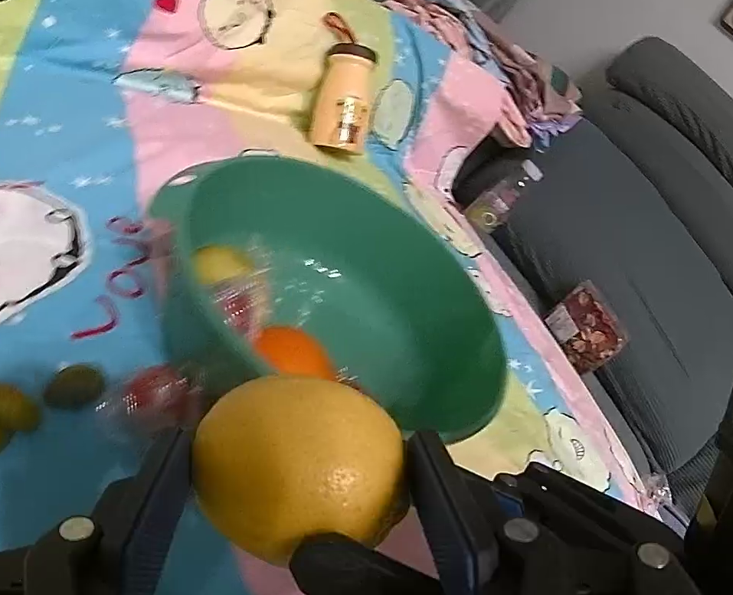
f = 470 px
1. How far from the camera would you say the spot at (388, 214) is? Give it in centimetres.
34.0 centimetres
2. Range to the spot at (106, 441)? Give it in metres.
0.178 metres
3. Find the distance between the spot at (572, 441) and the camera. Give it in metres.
0.461 metres
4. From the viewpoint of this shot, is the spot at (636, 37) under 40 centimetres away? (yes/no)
No
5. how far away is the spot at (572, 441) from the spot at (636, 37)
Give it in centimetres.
119.8 centimetres
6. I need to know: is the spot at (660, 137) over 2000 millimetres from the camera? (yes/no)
No
